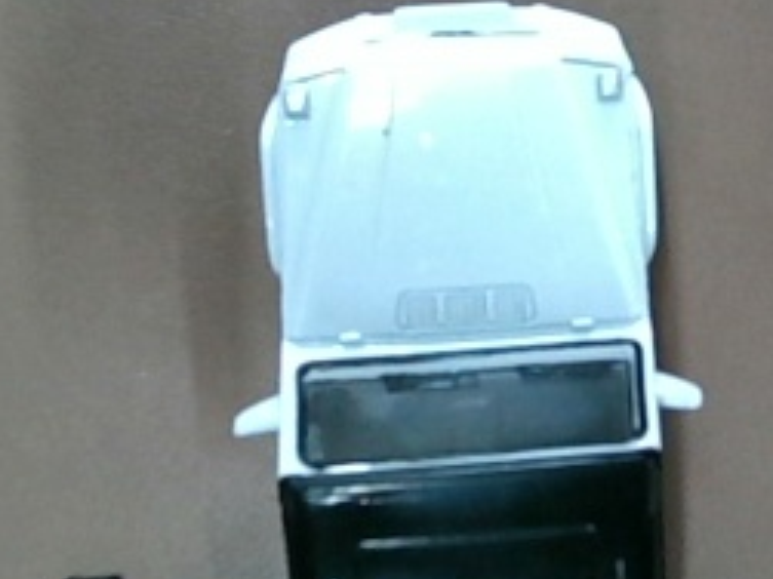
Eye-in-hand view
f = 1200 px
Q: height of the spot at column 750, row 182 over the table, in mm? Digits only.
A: 0
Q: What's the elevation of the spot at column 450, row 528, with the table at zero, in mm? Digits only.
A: 45
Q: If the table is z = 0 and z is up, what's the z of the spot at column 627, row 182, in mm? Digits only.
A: 25
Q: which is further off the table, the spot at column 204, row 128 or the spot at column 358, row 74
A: spot at column 358, row 74
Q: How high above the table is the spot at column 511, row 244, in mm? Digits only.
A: 28
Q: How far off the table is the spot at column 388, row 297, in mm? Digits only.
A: 30
